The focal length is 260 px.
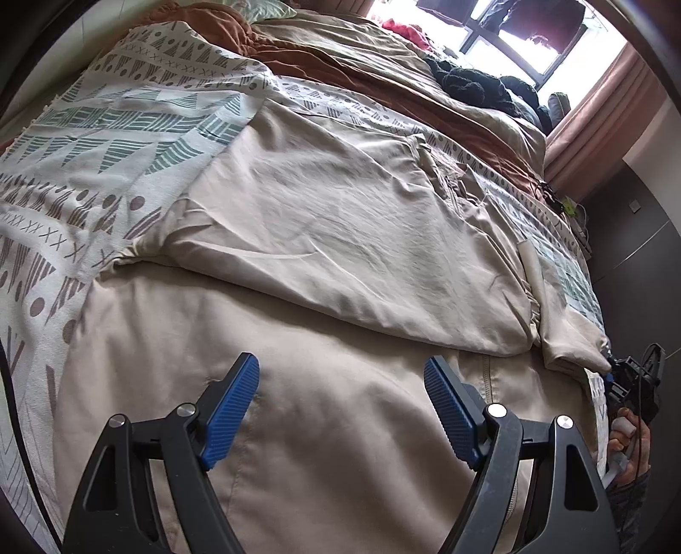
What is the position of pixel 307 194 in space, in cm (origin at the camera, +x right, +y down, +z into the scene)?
(-3.1, -9.4, 25.1)

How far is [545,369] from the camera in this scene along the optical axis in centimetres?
26.2

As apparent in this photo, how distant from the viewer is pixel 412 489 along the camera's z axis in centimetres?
12.8

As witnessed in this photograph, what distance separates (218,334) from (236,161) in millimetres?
171

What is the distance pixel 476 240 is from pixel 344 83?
1.539 feet

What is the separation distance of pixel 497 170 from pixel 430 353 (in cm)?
67.3

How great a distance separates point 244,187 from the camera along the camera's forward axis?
0.706 ft

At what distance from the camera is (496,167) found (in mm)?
597

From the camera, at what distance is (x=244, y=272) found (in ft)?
0.53

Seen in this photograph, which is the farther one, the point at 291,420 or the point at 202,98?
the point at 202,98

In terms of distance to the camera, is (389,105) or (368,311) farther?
(389,105)

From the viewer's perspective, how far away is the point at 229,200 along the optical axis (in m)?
0.20

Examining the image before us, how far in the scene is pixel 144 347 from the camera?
0.12 meters

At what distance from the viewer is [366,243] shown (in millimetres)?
243

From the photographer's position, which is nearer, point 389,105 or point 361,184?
point 361,184

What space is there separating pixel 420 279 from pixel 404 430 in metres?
0.14

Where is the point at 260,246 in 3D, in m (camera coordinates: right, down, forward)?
(-0.059, -0.032, 0.190)

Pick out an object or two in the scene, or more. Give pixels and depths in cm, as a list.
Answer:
- beige jacket (341, 239): 23.4 cm
